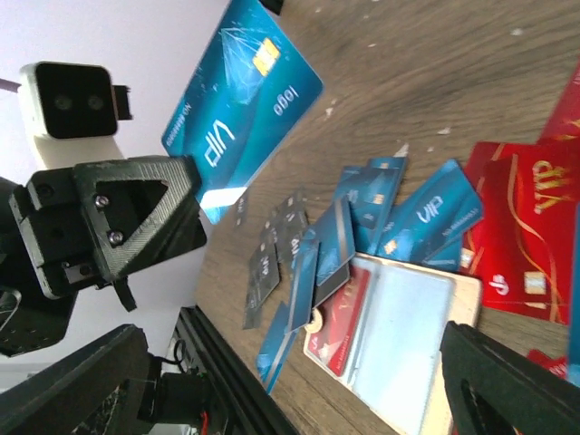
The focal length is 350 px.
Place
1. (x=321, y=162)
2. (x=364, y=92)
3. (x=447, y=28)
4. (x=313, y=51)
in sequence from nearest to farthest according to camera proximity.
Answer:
(x=447, y=28) < (x=364, y=92) < (x=321, y=162) < (x=313, y=51)

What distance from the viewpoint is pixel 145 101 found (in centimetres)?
72.0

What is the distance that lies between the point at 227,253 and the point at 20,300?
0.36 metres

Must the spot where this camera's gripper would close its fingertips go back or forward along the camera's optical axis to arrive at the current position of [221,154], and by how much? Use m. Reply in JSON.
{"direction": "forward", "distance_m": 0.058}

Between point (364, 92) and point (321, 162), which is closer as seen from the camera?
point (364, 92)

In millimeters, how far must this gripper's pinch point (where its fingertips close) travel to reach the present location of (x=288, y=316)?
291

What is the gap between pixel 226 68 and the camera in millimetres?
139

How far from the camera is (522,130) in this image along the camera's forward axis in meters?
0.21

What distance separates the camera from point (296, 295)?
0.35m

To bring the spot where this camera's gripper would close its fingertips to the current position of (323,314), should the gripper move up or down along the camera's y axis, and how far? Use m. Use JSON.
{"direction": "down", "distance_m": 0.052}

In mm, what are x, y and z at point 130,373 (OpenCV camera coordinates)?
(-38, 37, 84)

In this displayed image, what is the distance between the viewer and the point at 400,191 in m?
0.29

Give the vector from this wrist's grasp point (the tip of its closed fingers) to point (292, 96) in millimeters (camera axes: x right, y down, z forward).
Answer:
(0, -77, 30)

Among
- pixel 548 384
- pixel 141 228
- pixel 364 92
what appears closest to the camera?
pixel 548 384

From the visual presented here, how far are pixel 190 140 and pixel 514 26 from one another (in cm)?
23.0

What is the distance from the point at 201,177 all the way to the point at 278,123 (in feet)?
0.17

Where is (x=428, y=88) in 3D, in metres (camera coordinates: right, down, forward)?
(0.117, -0.108, 0.293)

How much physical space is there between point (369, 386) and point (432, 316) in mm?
73

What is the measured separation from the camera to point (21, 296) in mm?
261

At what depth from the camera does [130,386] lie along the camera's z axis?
8.4cm

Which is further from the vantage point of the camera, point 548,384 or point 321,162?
point 321,162

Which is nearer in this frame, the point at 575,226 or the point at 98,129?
the point at 575,226

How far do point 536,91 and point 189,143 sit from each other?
204 millimetres

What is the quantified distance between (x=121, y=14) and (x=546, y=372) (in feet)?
2.79

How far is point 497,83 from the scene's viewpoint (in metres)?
0.23

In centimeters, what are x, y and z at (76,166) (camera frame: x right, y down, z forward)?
(-11.6, -2.8, 19.2)

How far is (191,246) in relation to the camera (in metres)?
0.22
